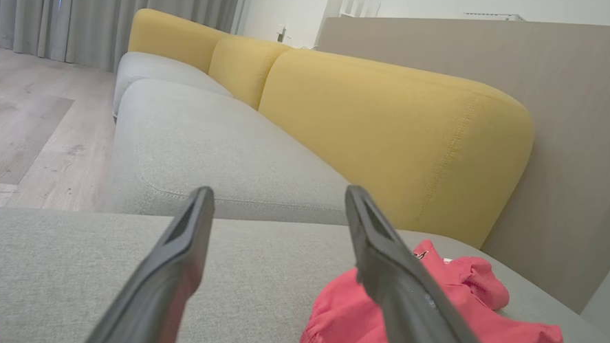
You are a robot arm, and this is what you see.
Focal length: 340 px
Relative to the spot at (137, 220), the spot at (500, 18) is further back by seventy-six centimetres.
In camera coordinates, the spot at (575, 299) has a depth of eighty-nine centimetres.
Of the two, the spot at (22, 14) and the spot at (228, 254), the farther is the spot at (22, 14).
The camera sees the spot at (96, 222) at a depth of thirty-three centimetres.
From the lens, the spot at (316, 133) is about one hundred seventeen centimetres away.
